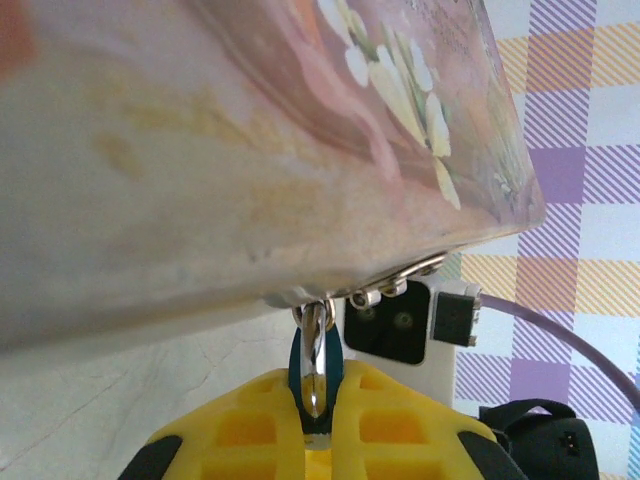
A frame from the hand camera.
### For the surface at [603, 63] and the surface at [81, 405], whose distance to the camera is larger?
The surface at [603, 63]

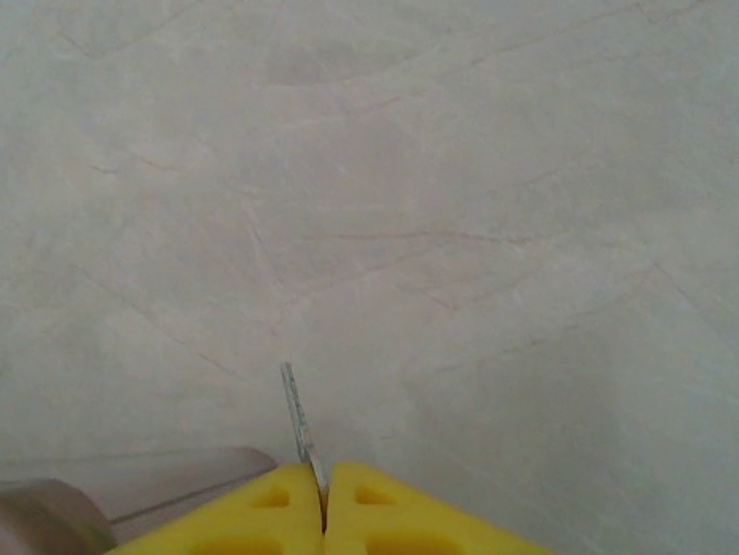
### For the surface at [617, 267] and the surface at [62, 354], whose distance to the camera is larger?
The surface at [62, 354]

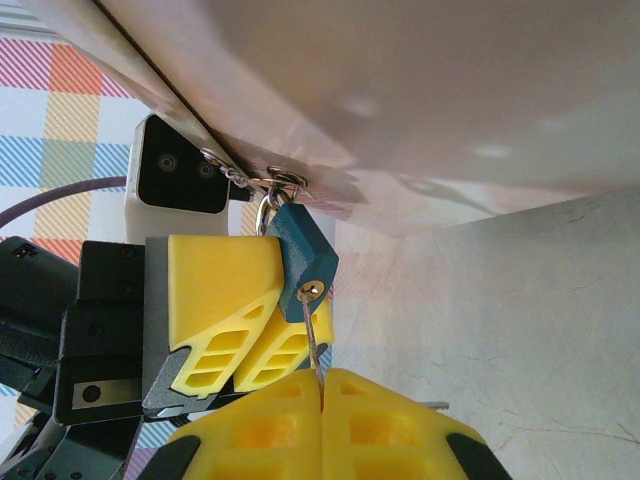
### For the surface at [84, 296] and the surface at [243, 339], whose distance to the camera is larger?
The surface at [84, 296]

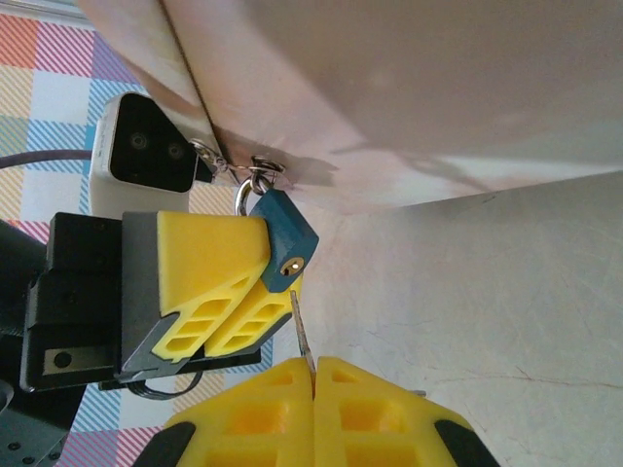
### For the surface at [26, 88] and the surface at [288, 357], whose distance to the camera is larger?
The surface at [26, 88]

